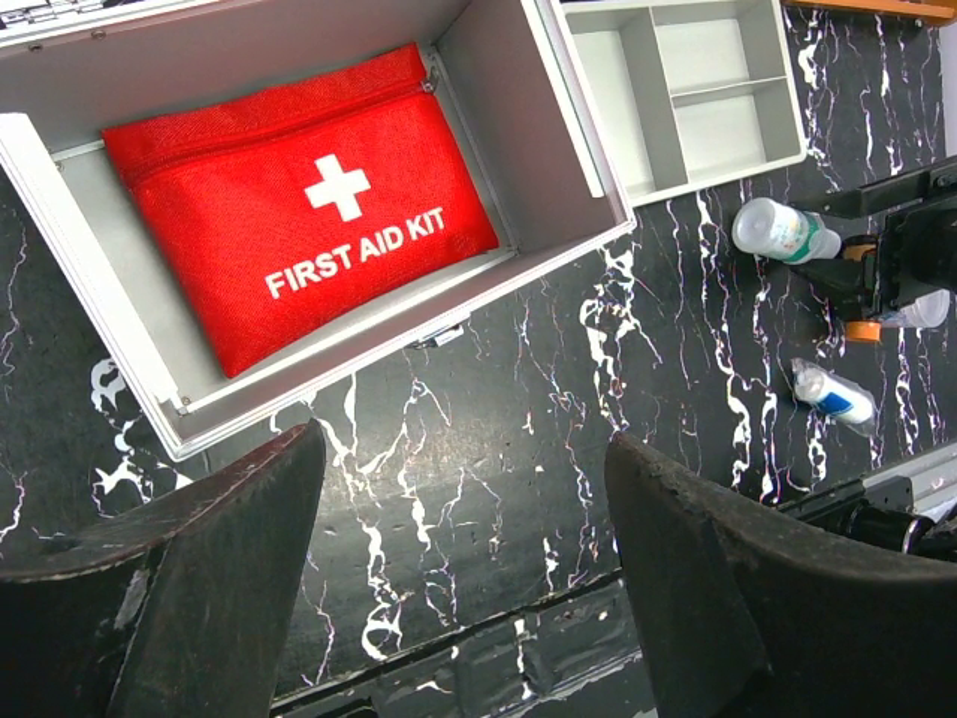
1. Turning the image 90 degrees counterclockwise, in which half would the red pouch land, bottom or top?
Bottom.
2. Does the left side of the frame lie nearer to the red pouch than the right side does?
Yes.
